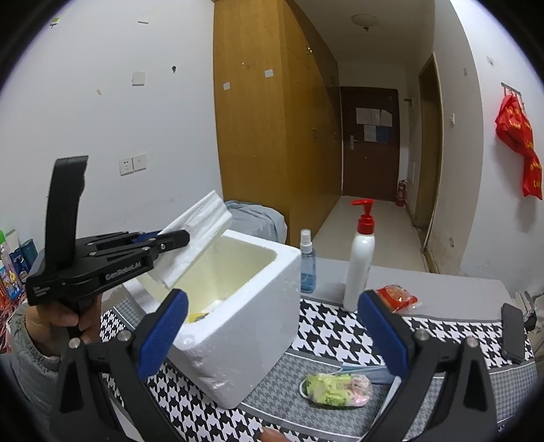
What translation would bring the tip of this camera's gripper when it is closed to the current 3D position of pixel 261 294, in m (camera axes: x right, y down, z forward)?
(-0.011, 0.021, 0.056)

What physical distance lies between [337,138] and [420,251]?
2096mm

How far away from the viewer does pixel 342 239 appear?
7.192ft

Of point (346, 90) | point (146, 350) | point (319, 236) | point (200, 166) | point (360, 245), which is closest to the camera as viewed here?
point (146, 350)

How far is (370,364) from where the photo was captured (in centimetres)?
23.5

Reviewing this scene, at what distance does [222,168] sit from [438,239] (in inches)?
77.40

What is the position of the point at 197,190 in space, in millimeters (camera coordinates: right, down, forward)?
(-548, -297, 1431)

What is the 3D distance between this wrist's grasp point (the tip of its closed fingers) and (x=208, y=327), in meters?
0.065

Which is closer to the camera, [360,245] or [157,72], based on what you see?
[360,245]

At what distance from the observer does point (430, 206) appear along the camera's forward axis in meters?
2.093

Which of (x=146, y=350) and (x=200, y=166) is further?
(x=200, y=166)

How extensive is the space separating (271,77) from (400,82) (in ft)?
9.605

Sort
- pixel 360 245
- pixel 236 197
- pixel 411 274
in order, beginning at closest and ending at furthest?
pixel 360 245
pixel 411 274
pixel 236 197

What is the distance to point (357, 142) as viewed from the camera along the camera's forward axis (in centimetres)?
321.5

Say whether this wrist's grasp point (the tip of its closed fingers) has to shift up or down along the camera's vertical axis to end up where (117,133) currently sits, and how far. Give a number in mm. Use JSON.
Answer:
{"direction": "up", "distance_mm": 559}

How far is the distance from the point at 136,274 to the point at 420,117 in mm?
3046

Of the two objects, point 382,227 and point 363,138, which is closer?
point 382,227

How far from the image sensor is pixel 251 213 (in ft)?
4.828

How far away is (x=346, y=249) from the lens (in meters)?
1.998

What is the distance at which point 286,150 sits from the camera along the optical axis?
1314 millimetres

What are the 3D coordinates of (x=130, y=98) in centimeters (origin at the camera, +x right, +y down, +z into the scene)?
(-79.7, -74.5, 77.7)

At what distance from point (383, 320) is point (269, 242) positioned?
20.0 cm

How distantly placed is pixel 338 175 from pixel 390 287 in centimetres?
325.4

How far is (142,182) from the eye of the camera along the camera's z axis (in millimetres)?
1012

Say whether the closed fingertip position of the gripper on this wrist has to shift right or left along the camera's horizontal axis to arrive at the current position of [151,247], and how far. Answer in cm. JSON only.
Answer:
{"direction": "left", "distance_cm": 10.9}

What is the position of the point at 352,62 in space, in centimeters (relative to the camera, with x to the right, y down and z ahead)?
(140.5, -299.2, 256.4)

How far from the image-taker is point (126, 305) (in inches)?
14.44
